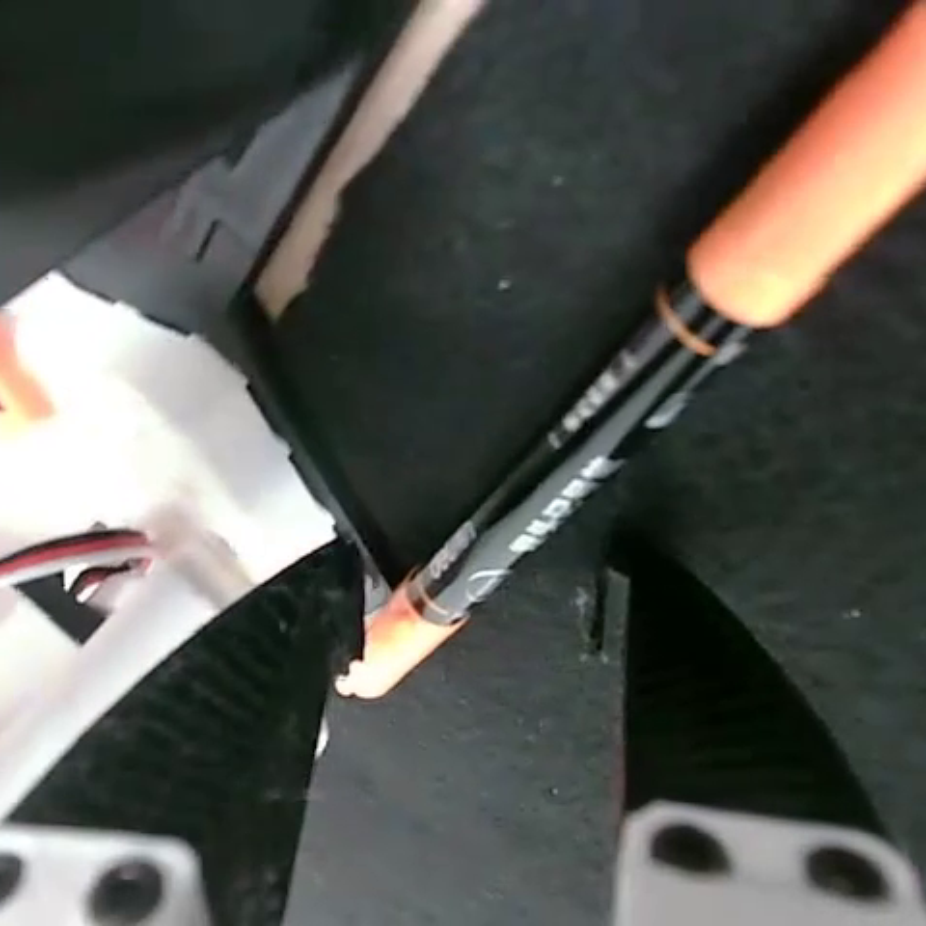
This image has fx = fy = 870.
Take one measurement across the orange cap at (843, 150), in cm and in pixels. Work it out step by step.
Physical size ≈ 1.2 cm
Edges: (810, 117), (900, 207)
Apparent size = √((900 − 810)² + (207 − 117)²) = 127 px
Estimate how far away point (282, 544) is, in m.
0.151
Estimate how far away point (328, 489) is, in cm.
15.0
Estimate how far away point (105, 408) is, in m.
0.139
